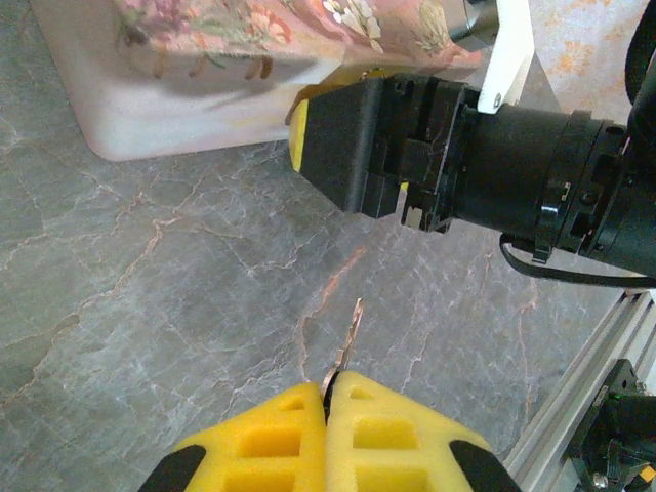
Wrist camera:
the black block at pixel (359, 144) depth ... 17.5 cm.
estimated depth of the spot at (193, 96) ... 15.7 cm.
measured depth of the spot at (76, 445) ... 15.4 cm.
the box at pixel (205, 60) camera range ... 13.8 cm.
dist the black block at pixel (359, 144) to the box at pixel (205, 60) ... 7.0 cm.
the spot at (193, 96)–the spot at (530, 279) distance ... 37.5 cm.
